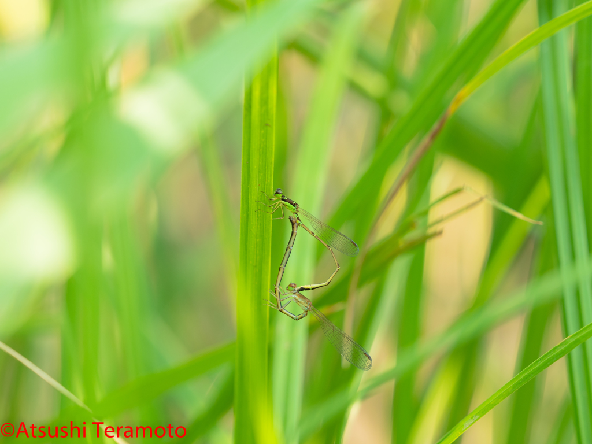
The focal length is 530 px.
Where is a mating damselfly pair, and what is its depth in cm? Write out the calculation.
Pixel: (294, 291)
Edges: (280, 188), (362, 369)
Size in pixels = √((362 - 280)² + (369 - 188)²) = 199 px
True size ≈ 4.5 cm
Distance = focal length · true size / size in pixels = 530 · 4.5 / 199 = 12.0 cm
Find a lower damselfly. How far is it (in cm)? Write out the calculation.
Pixel: (326, 326)
Edges: (270, 291), (371, 366)
Size in pixels = √((371 - 270)² + (366 - 291)²) = 126 px
True size ≈ 2.7 cm
Distance = focal length · true size / size in pixels = 530 · 2.7 / 126 = 11.4 cm
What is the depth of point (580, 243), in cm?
9.9
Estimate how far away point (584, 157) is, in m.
0.104
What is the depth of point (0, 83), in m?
0.057
